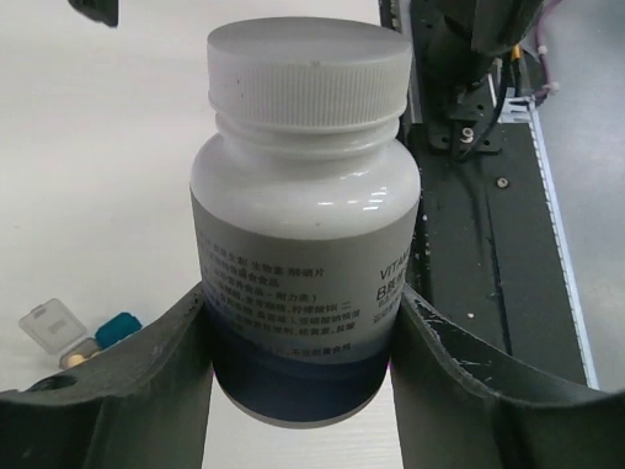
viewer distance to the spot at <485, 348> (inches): 3.6
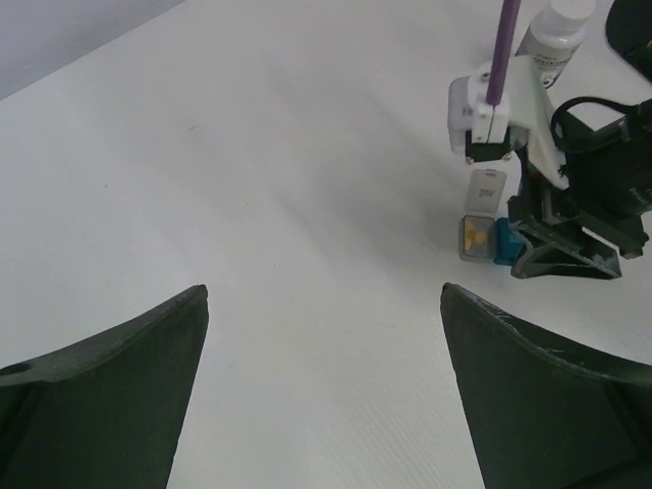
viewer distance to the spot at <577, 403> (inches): 2.6
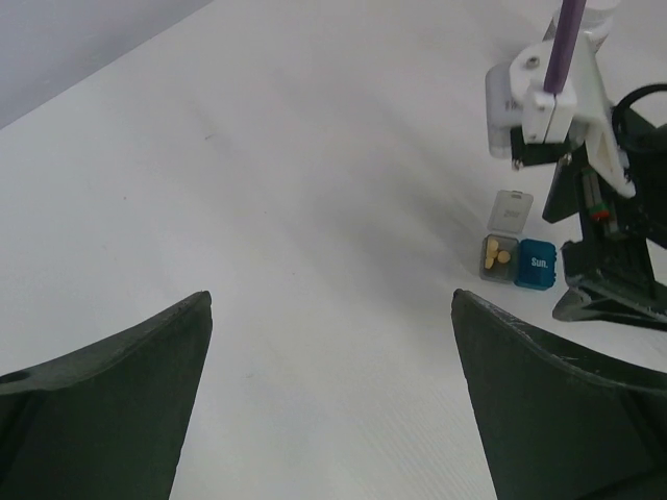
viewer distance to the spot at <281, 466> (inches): 12.4
